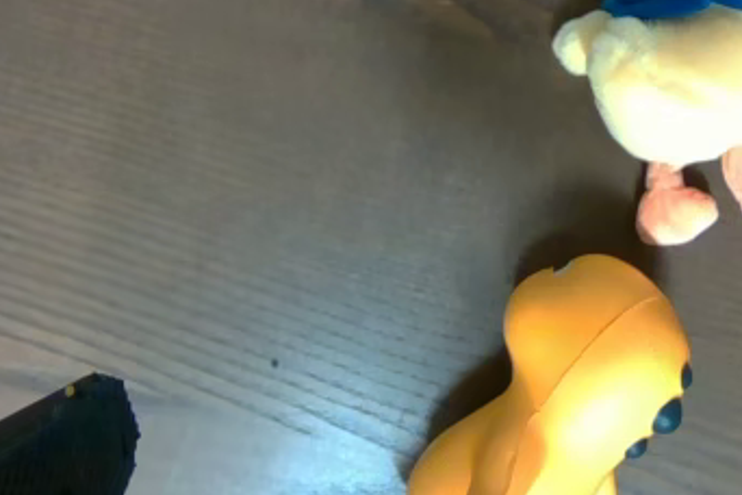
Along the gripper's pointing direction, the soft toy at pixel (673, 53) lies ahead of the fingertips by 16.1 cm.
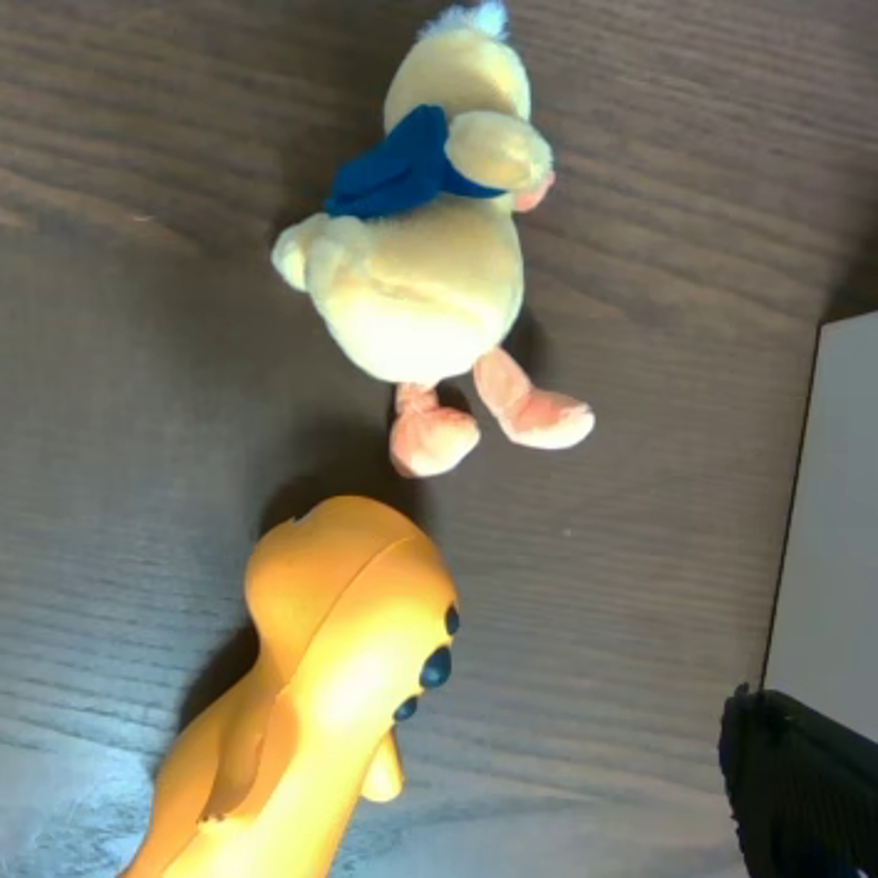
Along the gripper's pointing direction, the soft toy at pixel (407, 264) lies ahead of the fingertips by 16.5 cm.
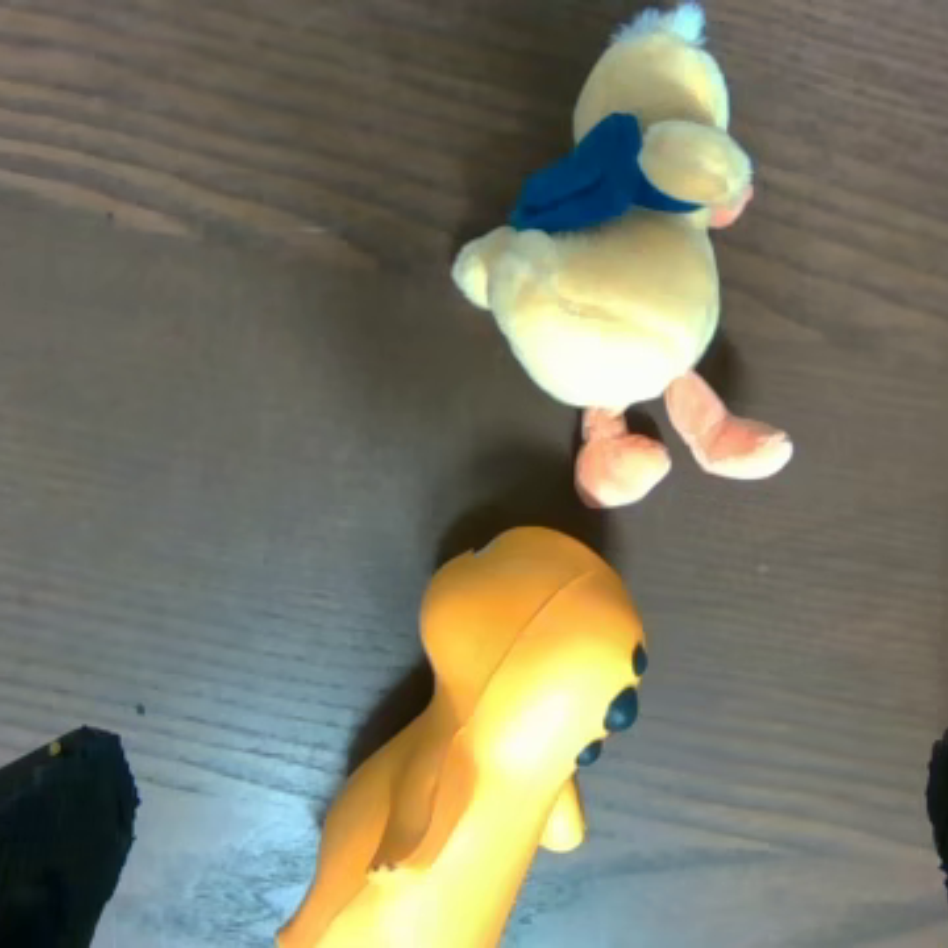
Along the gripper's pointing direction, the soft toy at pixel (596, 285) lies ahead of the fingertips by 16.4 cm.
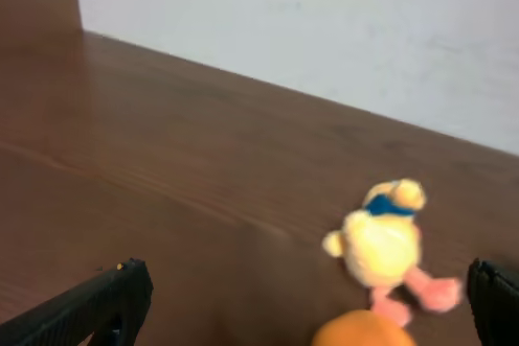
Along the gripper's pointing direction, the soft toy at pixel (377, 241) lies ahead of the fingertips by 14.5 cm.
